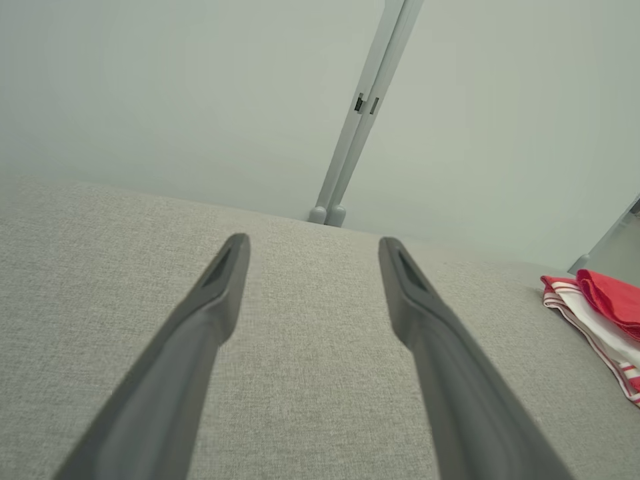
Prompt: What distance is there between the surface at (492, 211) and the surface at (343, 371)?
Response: Approx. 81.1 centimeters

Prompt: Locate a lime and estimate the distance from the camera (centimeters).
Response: Lime not visible

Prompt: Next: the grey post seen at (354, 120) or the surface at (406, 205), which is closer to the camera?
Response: The grey post seen at (354, 120)

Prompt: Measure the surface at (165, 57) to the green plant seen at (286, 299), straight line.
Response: Not in view

